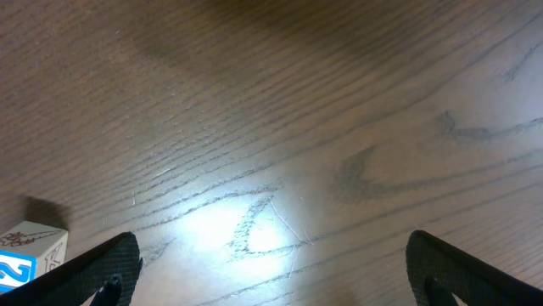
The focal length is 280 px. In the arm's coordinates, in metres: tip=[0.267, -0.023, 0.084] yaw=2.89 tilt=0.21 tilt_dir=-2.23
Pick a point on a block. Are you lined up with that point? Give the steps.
Block: pixel (32, 242)
Spot straight below the gripper: (258, 169)
Offset right in the picture ≈ -0.142 m
Offset up in the picture ≈ -0.040 m
Picture right, in the arm's axes = (cos(yaw), sin(yaw)) = (cos(2.89), sin(2.89)) = (-0.969, 0.249)
Picture up, in the arm's axes = (-sin(yaw), cos(yaw)) = (-0.249, -0.969)
Move = offset right × picture right + offset up × picture up = -0.142 × (-0.969, 0.249) + (-0.040) × (-0.249, -0.969) = (0.148, 0.003) m
Goal = tip + move = (0.267, -0.023) + (0.148, 0.003) = (0.415, -0.020) m
Distance to move = √(0.148² + 0.003²) = 0.148 m
Lined up (within 0.02 m)? 0.148 ≥ 0.02, so no
